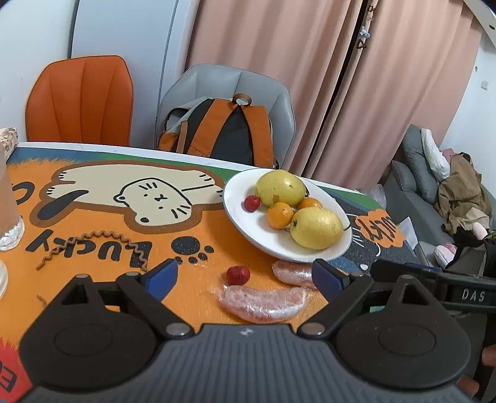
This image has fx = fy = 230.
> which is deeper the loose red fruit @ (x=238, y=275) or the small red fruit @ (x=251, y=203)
the small red fruit
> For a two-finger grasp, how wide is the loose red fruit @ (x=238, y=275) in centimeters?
approximately 2.7 centimeters
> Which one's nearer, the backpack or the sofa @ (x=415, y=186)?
the backpack
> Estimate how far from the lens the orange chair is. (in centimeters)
approximately 69.1 centimeters
